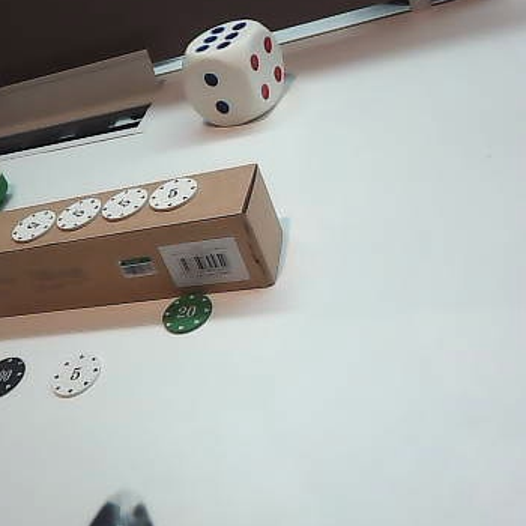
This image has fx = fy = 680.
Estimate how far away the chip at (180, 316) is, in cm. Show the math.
Physical size ≈ 3.9 cm
Opposite edges: (163, 325), (210, 301)
Size in pixels = √((210 − 163)² + (325 − 301)²) = 53 px
Distance from the camera = focal length × physical size / size in pixels = 680 × 3.9 / 53 = 50.0 cm
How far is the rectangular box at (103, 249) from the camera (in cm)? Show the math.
Physical size ≈ 9.1 cm
Opposite edges: (93, 194), (113, 304)
Size in pixels = √((113 − 93)² + (304 − 194)²) = 112 px
Distance from the camera = focal length × physical size / size in pixels = 680 × 9.1 / 112 = 55.2 cm
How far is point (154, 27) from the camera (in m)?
0.863
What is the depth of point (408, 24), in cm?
75.0
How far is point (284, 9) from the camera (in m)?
0.807
